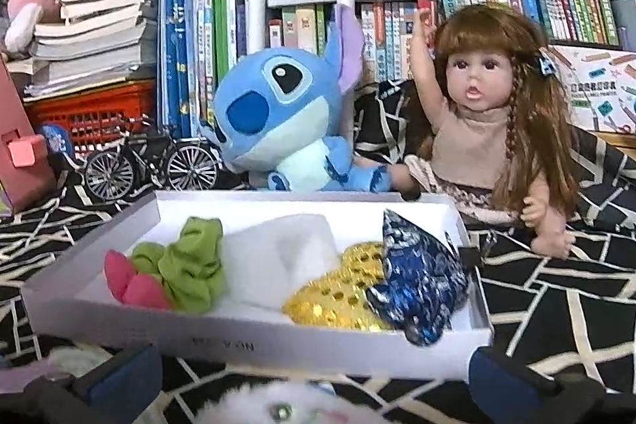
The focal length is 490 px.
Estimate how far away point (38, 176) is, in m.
0.603
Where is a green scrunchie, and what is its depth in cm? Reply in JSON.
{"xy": [192, 264], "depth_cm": 31.1}
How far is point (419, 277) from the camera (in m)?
0.269
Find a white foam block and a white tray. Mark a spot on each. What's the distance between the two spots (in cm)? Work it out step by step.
White foam block: pixel (284, 248), depth ~ 32.2 cm
White tray: pixel (261, 346), depth ~ 26.7 cm
Offset in the image plane ~ 5.4 cm
Depth offset = 32.2 - 26.7 = 5.5 cm
Distance = sqrt(offset in the image plane**2 + depth offset**2) = sqrt(5.4**2 + 5.5**2) = 7.7 cm
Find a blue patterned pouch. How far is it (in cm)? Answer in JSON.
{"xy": [418, 287], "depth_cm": 26.4}
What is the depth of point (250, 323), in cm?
26.2
